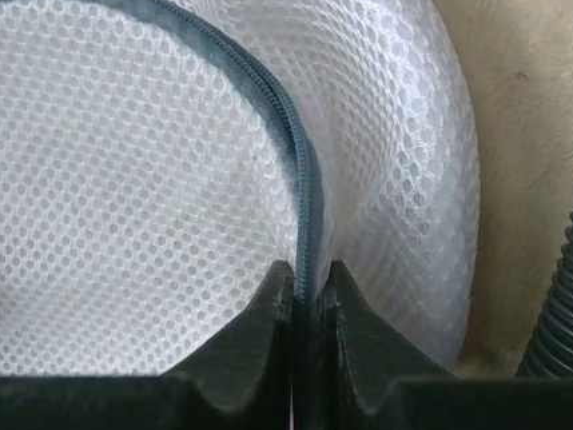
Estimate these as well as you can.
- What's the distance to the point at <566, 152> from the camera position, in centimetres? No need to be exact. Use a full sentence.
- The estimated depth of the point at <566, 152> from the camera is 13cm.
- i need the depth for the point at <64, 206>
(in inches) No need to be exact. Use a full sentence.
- The distance between the lens and the point at <64, 206> is 7in.
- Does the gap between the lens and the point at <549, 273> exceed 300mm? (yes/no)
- No
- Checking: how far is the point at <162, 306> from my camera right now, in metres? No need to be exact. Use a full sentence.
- The camera sees the point at <162, 306> at a depth of 0.17m.
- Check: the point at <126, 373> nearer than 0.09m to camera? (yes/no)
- No
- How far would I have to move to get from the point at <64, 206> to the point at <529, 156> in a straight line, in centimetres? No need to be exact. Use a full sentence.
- Measured point to point, the point at <64, 206> and the point at <529, 156> are 13cm apart.
